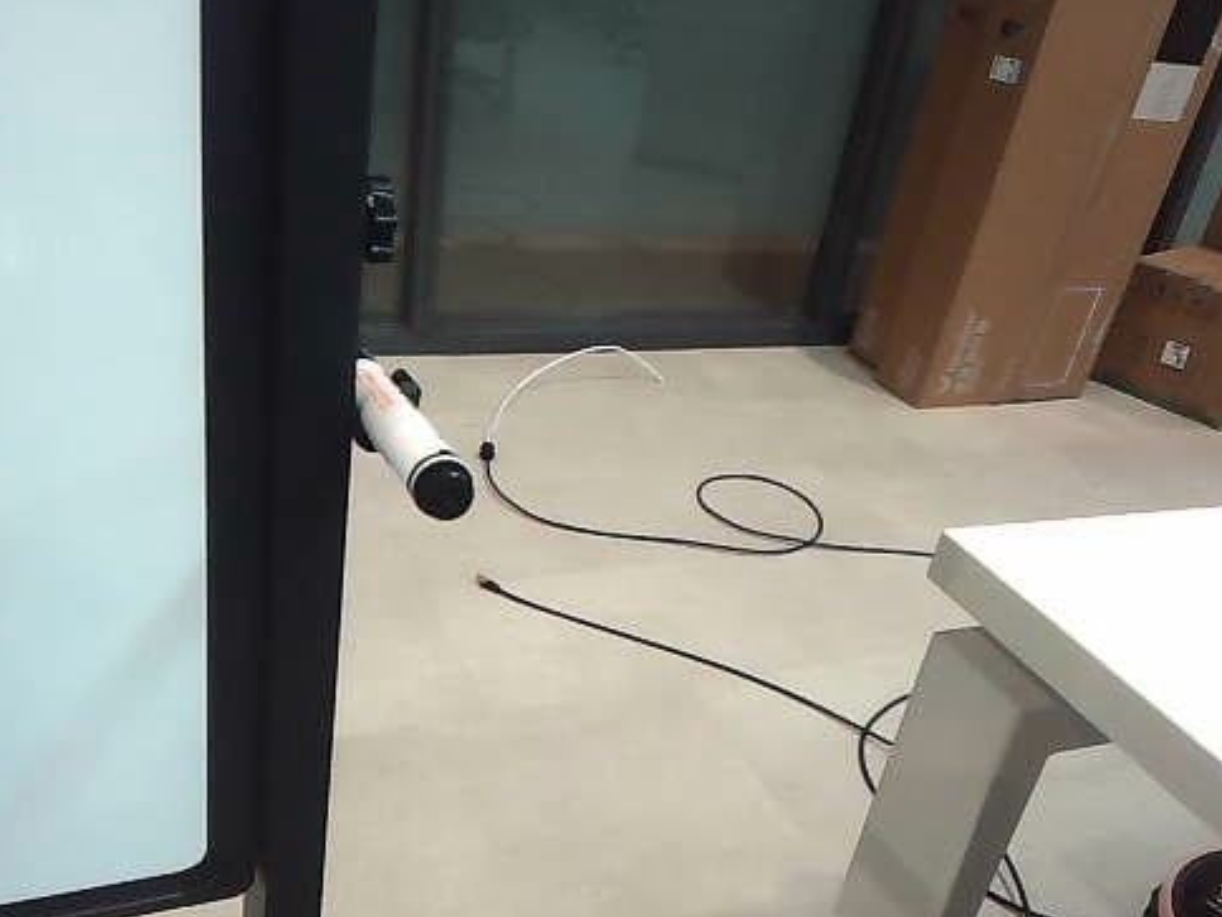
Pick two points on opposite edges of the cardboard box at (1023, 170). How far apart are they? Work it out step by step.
True span ≈ 57.9 cm
Edges: (912, 137), (1154, 211)
Span in pixels = √((1154 - 912)² + (211 - 137)²) = 253 px
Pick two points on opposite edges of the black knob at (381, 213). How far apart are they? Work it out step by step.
True span ≈ 2.0 cm
Edges: (381, 178), (381, 261)
Span in pixels = 261 - 178 = 83 px
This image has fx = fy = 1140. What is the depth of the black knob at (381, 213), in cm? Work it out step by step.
Distance = focal length · true span / span in pixels = 1140 · 2.0 / 83 = 27.5 cm
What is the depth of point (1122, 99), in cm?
238.3
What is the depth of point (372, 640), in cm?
159.3
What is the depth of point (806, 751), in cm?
153.1
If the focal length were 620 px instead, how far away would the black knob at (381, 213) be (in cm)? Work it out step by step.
Distance = focal length · true span / span in pixels = 620 · 2.0 / 83 = 14.9 cm
